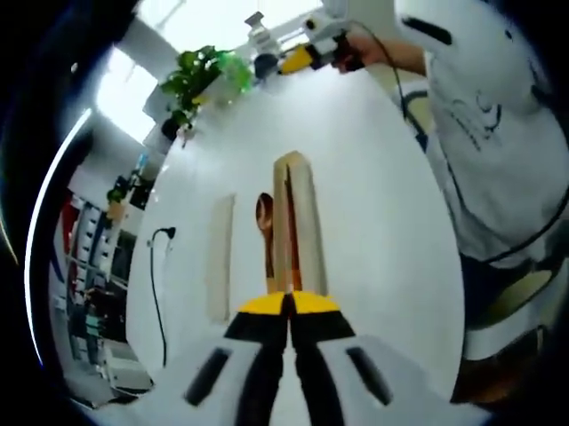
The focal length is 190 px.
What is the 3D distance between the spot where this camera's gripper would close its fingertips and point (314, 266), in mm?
97

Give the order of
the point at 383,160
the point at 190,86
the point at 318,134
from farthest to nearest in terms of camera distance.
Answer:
the point at 190,86
the point at 318,134
the point at 383,160

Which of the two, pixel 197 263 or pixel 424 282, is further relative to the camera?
pixel 197 263

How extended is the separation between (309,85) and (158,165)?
9.642 ft

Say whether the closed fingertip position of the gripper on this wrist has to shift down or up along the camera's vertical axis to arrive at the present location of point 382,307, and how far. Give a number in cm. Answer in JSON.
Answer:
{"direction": "down", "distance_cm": 4.9}

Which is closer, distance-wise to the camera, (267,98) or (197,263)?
(197,263)

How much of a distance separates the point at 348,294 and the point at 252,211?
0.206m

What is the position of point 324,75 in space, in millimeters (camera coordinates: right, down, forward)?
(94, -367, 401)

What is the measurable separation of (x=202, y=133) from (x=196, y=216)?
1.626 feet

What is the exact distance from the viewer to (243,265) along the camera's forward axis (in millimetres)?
277

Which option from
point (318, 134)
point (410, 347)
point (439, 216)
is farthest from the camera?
point (318, 134)

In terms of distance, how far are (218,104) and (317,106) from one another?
0.580 metres

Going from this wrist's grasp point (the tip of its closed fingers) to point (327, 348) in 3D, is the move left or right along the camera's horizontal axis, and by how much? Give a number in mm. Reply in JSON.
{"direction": "right", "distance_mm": 16}

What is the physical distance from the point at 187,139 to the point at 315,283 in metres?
0.987

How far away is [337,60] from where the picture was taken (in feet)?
0.777

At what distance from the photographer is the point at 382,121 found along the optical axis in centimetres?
24.6

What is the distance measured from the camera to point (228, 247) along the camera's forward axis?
311 mm

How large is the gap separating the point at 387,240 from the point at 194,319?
1.194ft

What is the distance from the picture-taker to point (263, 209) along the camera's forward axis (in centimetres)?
28.2

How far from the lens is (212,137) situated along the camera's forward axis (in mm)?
605

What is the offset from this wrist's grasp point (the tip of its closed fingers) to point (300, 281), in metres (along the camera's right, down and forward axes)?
(0.015, 0.035, 0.089)

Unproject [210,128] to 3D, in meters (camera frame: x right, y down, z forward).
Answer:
(-0.335, -0.349, 0.680)

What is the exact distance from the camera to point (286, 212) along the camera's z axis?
268 mm

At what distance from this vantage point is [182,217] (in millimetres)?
465

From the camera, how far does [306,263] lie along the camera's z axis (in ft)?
0.727

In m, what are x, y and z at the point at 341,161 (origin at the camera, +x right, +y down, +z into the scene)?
(0.077, -0.073, 0.258)

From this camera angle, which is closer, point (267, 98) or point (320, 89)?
point (320, 89)
